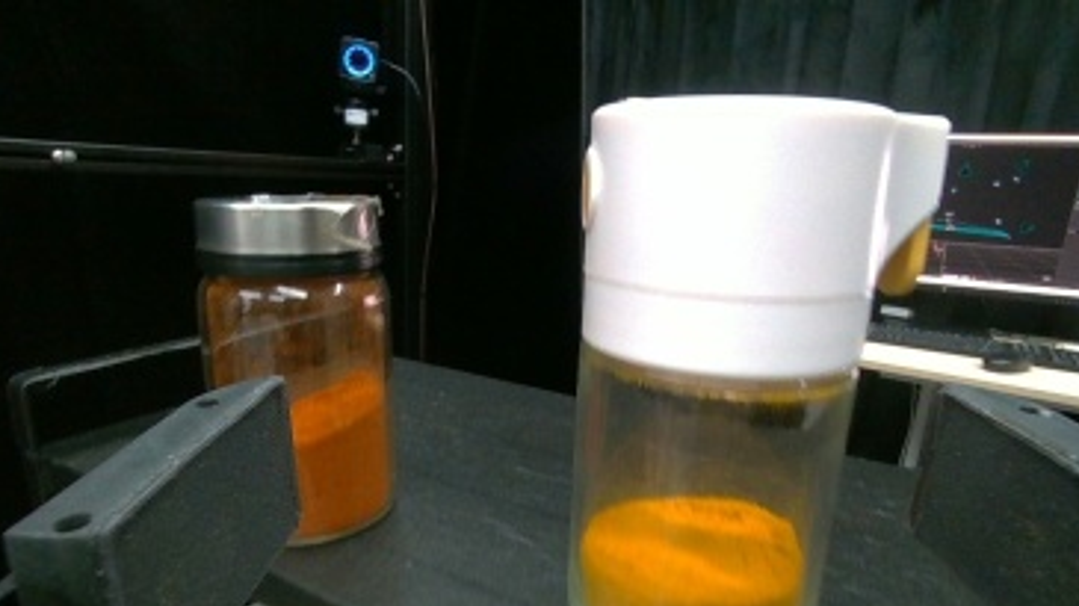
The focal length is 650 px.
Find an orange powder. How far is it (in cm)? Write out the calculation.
Pixel: (693, 560)
Endpoints: (586, 589), (799, 589)
Apparent size = 799 - 586 = 213 px
Actual size: about 4.5 cm
Depth = focal length * actual size / apparent size = 650 * 4.5 / 213 = 13.7 cm
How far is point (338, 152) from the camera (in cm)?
118.8
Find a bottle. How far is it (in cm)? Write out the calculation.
Pixel: (288, 246)
Endpoints: (289, 195), (303, 543)
Apparent size = sqrt((303 - 289)^2 + (543 - 195)^2) = 348 px
Actual size: about 10.2 cm
Depth = focal length * actual size / apparent size = 650 * 10.2 / 348 = 19.1 cm
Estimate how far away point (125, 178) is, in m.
0.894
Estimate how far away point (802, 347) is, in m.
0.115
